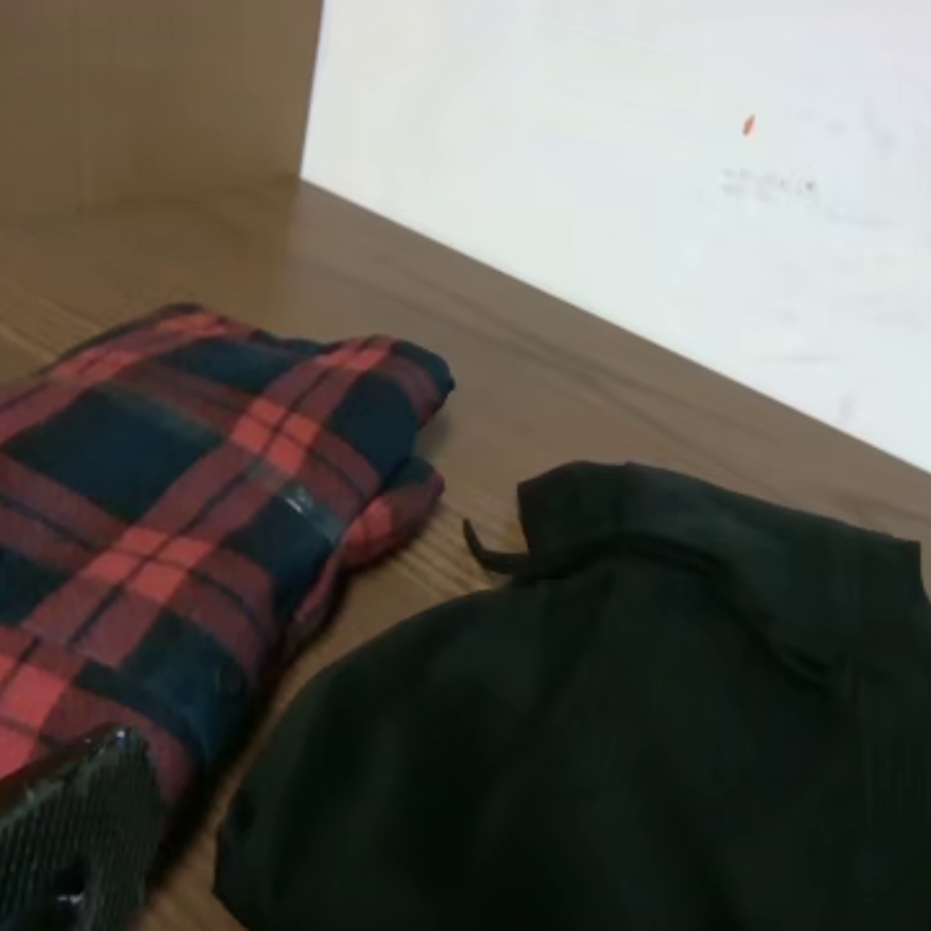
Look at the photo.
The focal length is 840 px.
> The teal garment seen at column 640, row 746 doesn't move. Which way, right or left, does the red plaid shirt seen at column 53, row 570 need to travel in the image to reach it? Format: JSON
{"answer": "right"}
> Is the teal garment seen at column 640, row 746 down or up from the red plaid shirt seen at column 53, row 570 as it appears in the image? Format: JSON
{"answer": "down"}
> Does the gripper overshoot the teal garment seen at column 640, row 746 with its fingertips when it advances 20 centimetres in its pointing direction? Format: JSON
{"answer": true}
